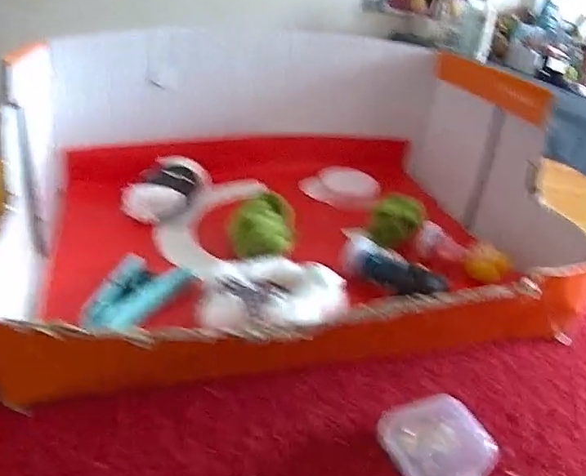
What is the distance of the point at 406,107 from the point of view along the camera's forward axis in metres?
0.372

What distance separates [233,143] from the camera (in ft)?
1.151

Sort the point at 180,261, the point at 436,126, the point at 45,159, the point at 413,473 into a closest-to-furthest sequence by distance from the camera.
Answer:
the point at 413,473 → the point at 180,261 → the point at 45,159 → the point at 436,126

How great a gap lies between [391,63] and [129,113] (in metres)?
0.186

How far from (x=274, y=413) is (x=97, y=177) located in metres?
0.226

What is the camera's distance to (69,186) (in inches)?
12.62

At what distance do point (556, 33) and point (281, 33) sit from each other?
1321 mm

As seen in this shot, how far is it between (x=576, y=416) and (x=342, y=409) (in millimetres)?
111

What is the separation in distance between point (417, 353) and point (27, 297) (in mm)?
182

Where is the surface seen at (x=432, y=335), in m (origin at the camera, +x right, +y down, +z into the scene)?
(0.057, 0.038, 0.195)

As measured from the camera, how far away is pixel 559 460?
16.7cm

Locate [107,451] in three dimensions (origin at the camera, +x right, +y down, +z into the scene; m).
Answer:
(-0.065, 0.070, 0.152)

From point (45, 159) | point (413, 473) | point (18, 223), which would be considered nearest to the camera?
point (413, 473)

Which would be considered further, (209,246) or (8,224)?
(209,246)

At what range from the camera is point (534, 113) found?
263mm

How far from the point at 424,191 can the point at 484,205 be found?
61 mm

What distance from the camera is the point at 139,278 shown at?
8.34 inches

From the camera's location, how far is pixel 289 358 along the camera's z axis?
181 millimetres

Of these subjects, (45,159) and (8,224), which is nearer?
(8,224)

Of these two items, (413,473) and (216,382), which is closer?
(413,473)

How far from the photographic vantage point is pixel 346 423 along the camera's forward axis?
0.573 feet

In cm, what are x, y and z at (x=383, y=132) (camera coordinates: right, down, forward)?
(6.8, -8.4, 38.0)

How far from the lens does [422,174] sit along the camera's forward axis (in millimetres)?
386
